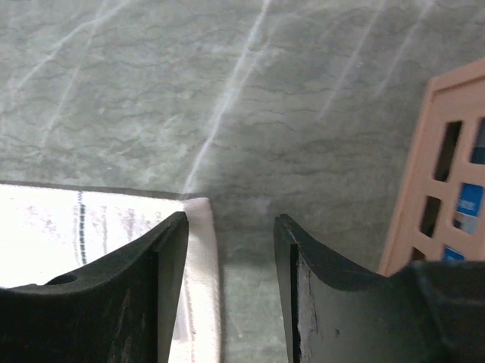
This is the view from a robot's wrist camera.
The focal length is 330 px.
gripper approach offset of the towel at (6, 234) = 0.7 centimeters.
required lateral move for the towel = Left.
